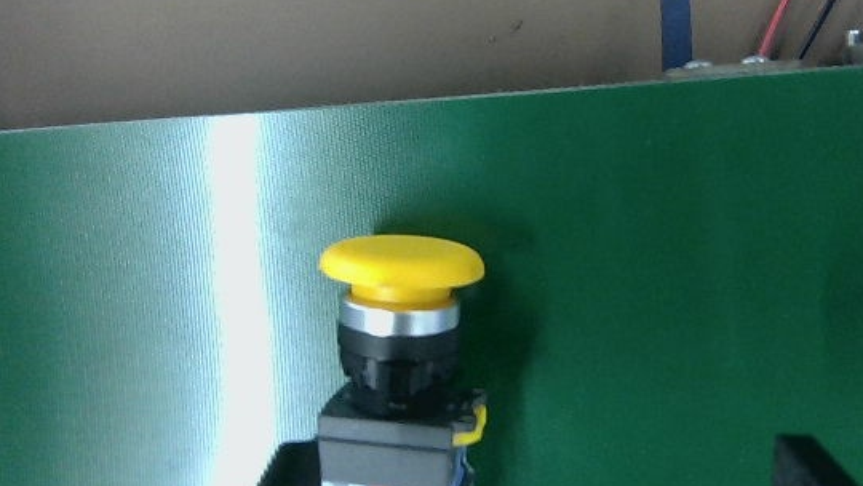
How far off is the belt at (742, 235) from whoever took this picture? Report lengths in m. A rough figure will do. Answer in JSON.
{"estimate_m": 0.19}
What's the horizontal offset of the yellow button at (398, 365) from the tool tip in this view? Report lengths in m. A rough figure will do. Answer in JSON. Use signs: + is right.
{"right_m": -0.03}
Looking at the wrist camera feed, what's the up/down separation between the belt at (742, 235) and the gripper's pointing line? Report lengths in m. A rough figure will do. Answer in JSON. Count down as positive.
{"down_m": -0.04}
